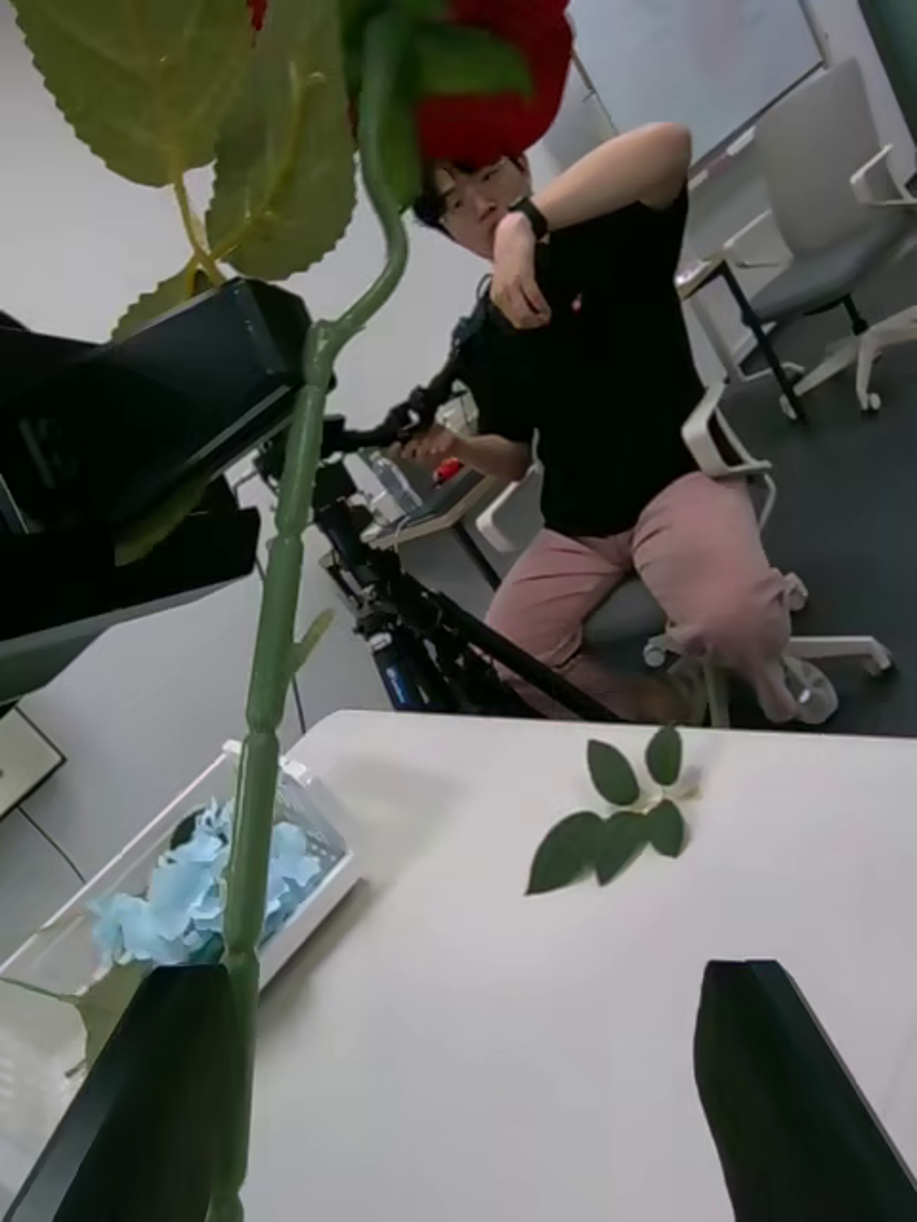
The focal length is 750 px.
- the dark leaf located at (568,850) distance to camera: 53 cm
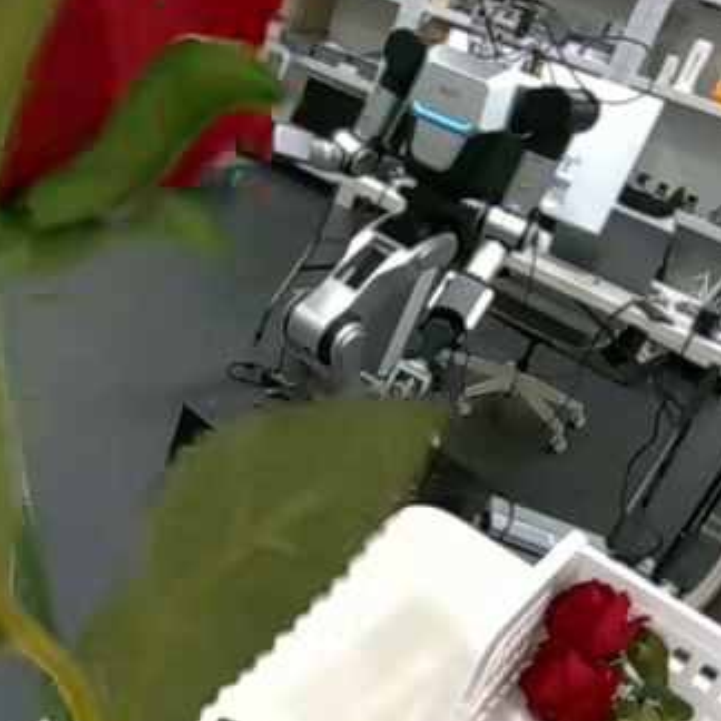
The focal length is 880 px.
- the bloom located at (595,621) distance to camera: 72 cm
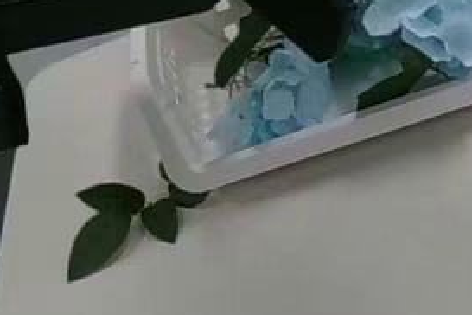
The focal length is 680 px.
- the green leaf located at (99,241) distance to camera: 58 cm
